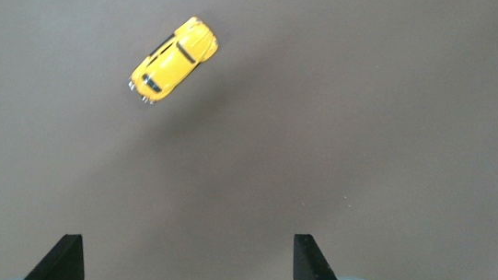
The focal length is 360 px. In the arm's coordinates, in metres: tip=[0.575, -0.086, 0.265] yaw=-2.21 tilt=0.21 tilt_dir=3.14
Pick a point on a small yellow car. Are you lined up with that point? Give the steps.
Small yellow car: pixel (191, 45)
Where the gripper would land: (173, 99)
Error right in the picture: about 0.022 m
Error up in the picture: about 0.066 m
Picture right, in the arm's axes = (cos(yaw), sin(yaw)) = (cos(-2.21), sin(-2.21)) = (-0.597, -0.803)
Picture up, in the arm's axes = (-sin(yaw), cos(yaw)) = (0.803, -0.597)
Move = error right * picture right + error up * picture up = 0.022 * (-0.597, -0.803) + 0.066 * (0.803, -0.597) = (0.040, -0.057) m
Goal = tip + move = (0.575, -0.086) + (0.040, -0.057) = (0.615, -0.143) m
Length of the move = sqrt(0.040^2 + (-0.057)^2) = 0.070 m
Lined up (within 0.02 m)? 0.070 >= 0.02, so no
